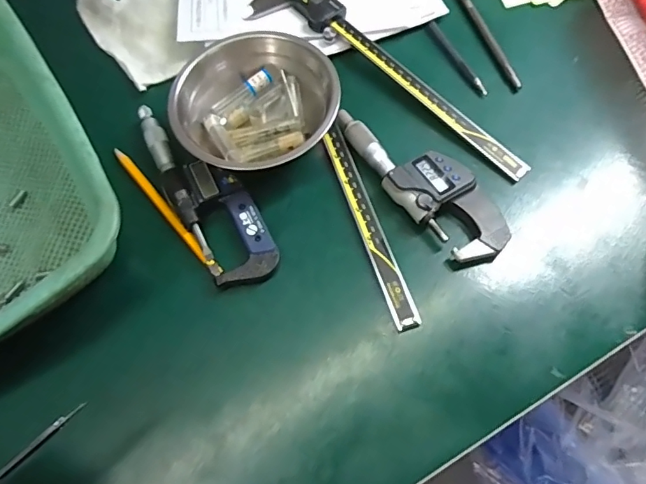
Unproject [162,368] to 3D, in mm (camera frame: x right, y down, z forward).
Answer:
(-113, 89, 346)

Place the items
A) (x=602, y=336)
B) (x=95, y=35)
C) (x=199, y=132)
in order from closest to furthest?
1. (x=602, y=336)
2. (x=199, y=132)
3. (x=95, y=35)

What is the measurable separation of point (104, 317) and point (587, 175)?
37.9cm

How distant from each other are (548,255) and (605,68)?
0.600ft

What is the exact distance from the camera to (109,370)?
0.346 m

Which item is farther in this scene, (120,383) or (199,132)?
(199,132)

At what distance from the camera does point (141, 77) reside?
43.1cm

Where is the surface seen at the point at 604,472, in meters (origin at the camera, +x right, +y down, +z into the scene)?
(0.318, 0.261, 0.576)

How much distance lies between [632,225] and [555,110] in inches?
4.38

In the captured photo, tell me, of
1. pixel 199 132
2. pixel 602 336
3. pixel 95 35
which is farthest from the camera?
pixel 95 35

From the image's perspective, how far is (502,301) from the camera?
1.170 feet

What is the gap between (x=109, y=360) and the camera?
1.137 feet

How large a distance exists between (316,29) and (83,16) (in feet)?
0.745

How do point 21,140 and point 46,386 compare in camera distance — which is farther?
point 21,140

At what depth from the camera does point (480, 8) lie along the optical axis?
454mm

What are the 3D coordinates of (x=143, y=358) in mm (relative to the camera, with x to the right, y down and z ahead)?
(-127, 82, 346)

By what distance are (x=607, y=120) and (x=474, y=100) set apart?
0.105 metres

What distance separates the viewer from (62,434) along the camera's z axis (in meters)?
0.320

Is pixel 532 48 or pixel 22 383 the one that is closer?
pixel 22 383

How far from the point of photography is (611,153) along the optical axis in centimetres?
39.4

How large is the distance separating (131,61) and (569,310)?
0.418 metres

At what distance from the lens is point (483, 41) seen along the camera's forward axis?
0.439m

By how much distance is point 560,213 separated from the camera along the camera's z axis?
0.378m
